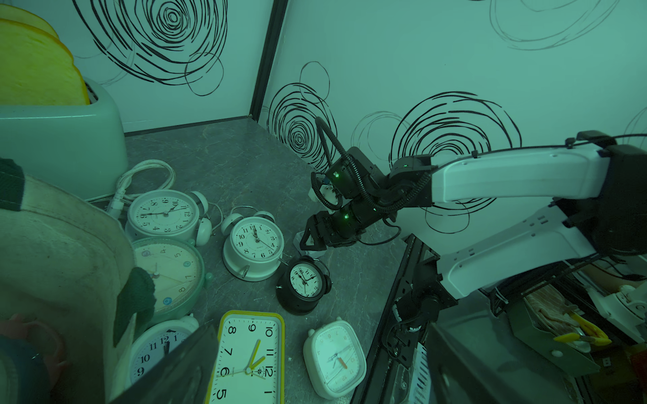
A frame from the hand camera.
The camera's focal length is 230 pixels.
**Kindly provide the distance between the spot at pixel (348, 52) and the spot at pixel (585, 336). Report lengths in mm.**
about 924 millimetres

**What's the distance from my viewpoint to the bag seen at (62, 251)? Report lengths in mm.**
about 219 millimetres

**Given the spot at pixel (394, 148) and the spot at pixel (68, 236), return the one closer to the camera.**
the spot at pixel (68, 236)

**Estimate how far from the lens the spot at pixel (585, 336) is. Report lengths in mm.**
about 550 millimetres

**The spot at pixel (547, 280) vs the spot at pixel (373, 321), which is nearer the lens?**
the spot at pixel (373, 321)

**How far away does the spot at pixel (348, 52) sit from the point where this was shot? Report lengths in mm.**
about 664 millimetres

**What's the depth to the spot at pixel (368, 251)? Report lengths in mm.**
about 618 millimetres

